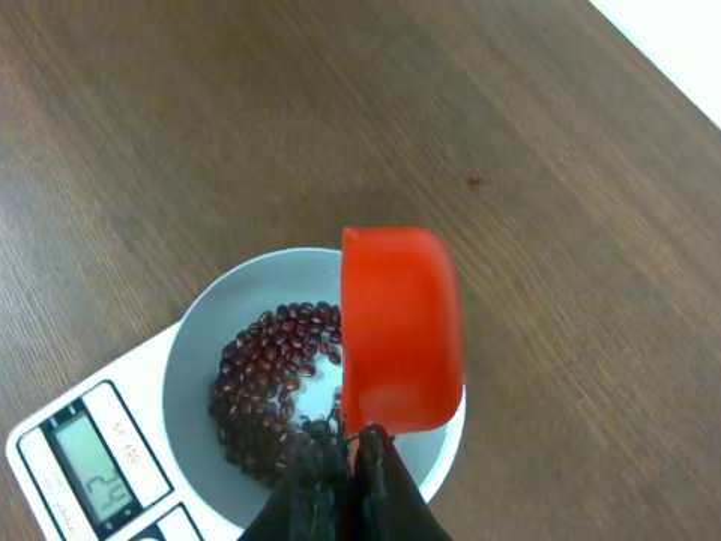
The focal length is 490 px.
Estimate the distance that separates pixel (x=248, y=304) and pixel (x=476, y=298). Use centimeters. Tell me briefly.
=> A straight line from pixel (x=248, y=304) to pixel (x=476, y=298) would be 15.2 centimeters long.
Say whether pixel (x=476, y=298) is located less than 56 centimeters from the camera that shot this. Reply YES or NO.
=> YES.
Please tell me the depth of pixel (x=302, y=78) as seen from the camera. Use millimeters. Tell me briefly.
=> The distance between the lens and pixel (x=302, y=78) is 363 millimeters.
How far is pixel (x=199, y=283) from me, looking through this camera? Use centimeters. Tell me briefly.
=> In this image, the depth of pixel (x=199, y=283) is roughly 29.8 centimeters.
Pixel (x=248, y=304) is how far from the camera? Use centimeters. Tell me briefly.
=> From the viewpoint of this photo, pixel (x=248, y=304) is 23.5 centimeters away.
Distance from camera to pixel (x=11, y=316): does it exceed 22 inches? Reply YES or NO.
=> NO.
